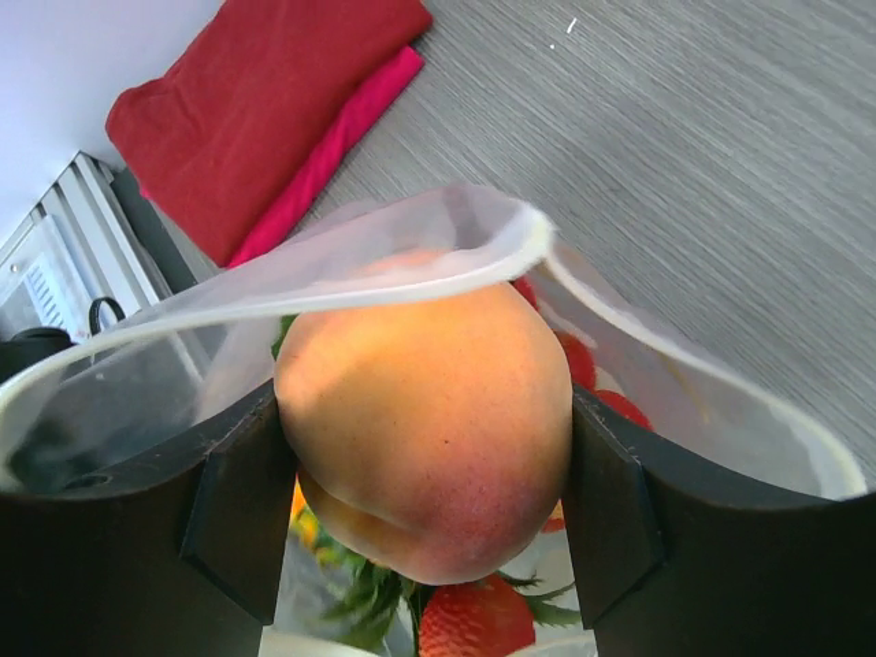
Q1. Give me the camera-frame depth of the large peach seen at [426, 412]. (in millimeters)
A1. 102 mm

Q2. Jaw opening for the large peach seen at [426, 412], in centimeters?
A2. 5.9 cm

